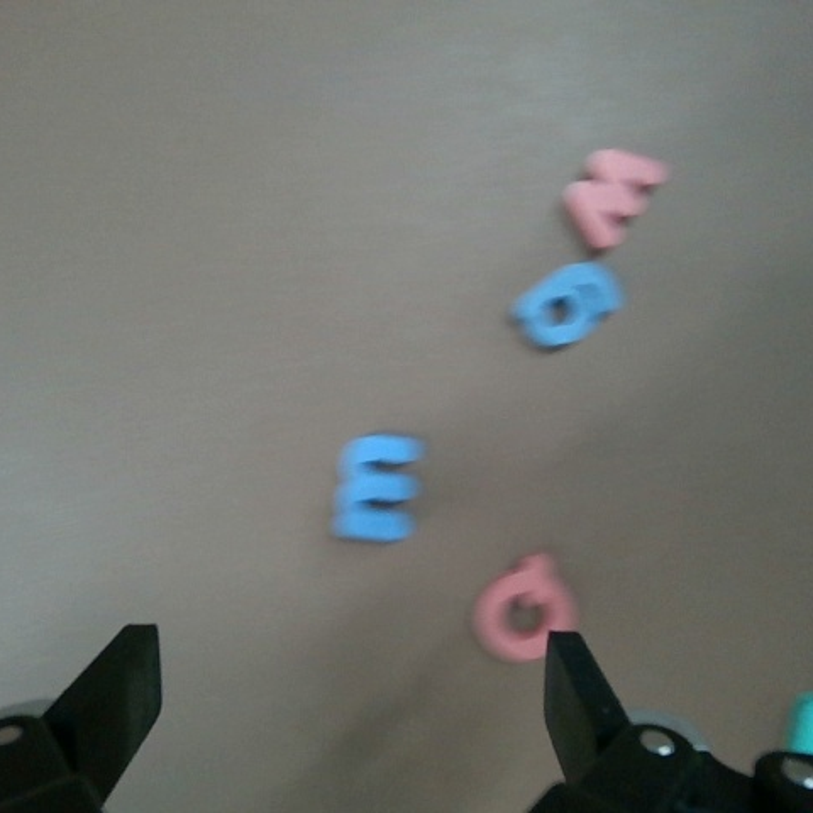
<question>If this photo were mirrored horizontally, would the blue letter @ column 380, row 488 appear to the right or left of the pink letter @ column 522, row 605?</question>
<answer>right</answer>
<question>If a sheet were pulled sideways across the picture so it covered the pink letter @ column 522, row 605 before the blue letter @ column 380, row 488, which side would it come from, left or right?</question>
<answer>right</answer>
